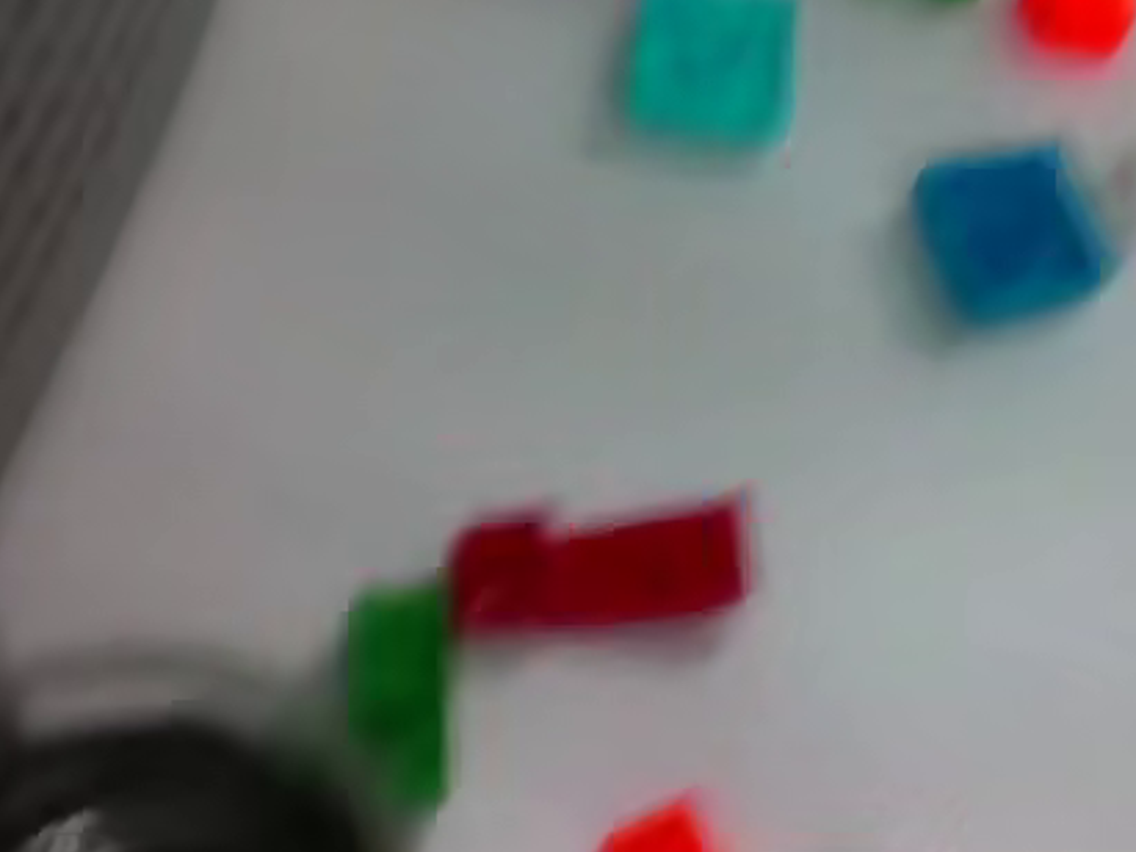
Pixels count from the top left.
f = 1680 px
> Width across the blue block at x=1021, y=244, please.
3.4 cm
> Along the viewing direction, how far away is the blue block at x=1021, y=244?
32.4 cm
